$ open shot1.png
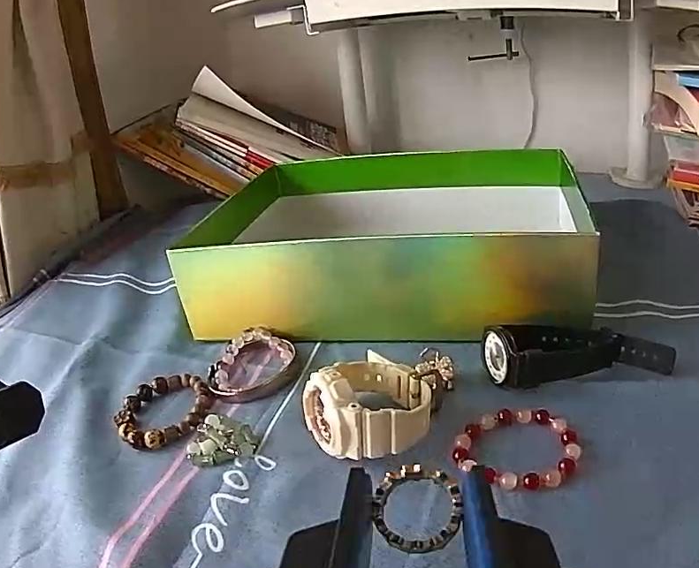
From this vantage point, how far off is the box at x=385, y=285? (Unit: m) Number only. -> 0.327
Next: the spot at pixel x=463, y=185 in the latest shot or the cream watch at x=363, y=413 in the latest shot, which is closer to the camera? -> cream watch at x=363, y=413 in the latest shot
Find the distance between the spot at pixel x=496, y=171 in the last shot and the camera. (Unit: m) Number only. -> 0.477
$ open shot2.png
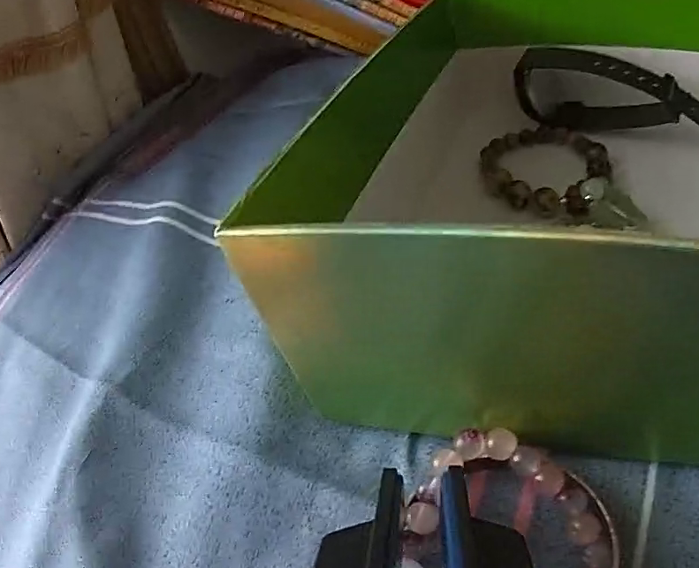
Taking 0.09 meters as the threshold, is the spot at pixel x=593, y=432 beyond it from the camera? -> yes
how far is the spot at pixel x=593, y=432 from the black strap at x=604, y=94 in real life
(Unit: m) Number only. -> 0.181
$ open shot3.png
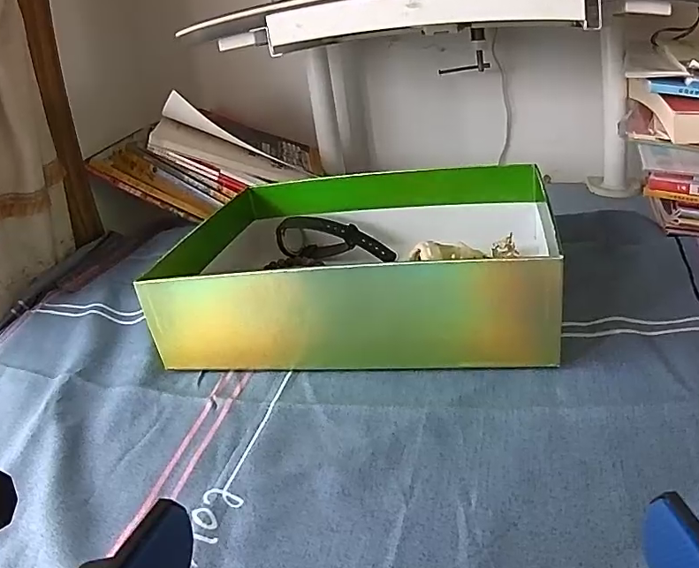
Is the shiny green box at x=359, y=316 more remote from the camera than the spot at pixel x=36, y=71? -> no
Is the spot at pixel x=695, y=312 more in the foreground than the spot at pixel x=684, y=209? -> yes
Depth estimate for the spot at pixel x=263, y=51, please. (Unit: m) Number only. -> 0.706
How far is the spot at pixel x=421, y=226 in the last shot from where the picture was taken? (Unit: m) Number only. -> 0.487
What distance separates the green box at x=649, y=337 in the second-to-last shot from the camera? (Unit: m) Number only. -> 0.091
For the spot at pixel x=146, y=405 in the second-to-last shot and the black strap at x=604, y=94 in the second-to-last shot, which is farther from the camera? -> black strap at x=604, y=94 in the second-to-last shot
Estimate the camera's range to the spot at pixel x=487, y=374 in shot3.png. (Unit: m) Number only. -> 0.316
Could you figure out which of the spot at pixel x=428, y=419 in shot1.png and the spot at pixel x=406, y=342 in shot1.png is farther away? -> spot at pixel x=406, y=342 in shot1.png
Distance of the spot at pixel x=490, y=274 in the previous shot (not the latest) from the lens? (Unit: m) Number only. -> 0.096
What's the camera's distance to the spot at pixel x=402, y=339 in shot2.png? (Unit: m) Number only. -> 0.120
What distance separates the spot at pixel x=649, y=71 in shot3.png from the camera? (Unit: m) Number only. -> 0.384
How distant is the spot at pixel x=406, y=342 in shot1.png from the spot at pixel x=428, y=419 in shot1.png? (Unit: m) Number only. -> 0.093
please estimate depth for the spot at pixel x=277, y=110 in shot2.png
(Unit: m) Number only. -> 0.364
